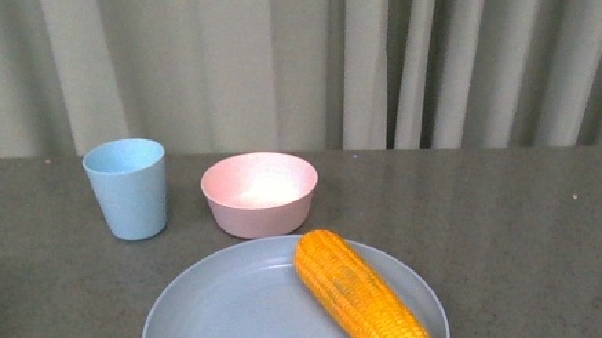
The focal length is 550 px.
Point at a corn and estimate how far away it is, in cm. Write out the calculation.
Location: (356, 295)
Edges: (340, 326), (387, 283)
Size in the image = sqrt((387 - 340)^2 + (326 - 283)^2) = 64 px
Actual size ≈ 4.8 cm
Depth = focal length * actual size / size in the image = 550 * 4.8 / 64 = 41.2 cm
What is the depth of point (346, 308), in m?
0.412
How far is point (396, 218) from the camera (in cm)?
59.9
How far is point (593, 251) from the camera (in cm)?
54.4
